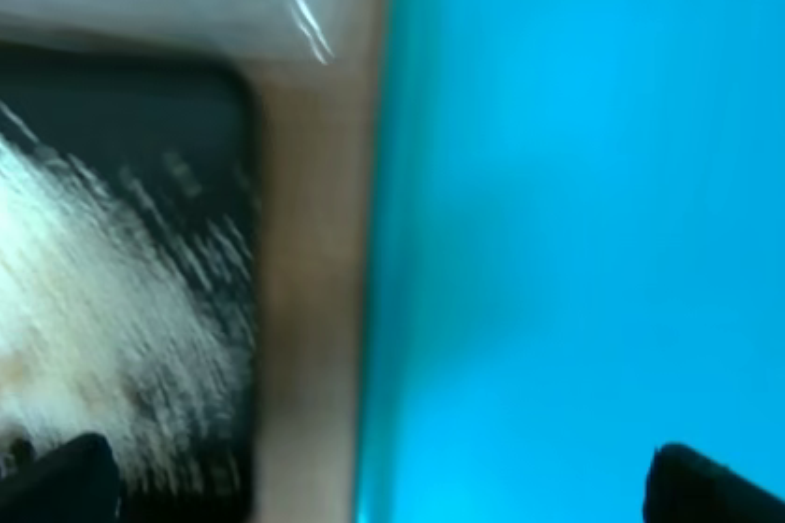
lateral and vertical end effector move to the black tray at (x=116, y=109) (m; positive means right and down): [-0.099, -0.021]
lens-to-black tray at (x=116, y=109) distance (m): 0.225
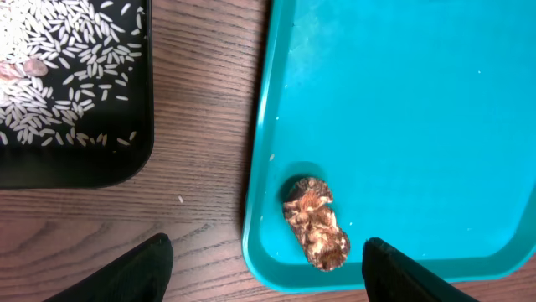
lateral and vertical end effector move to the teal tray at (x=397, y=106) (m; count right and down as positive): [0.096, -0.014]
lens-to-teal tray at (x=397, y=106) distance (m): 0.202
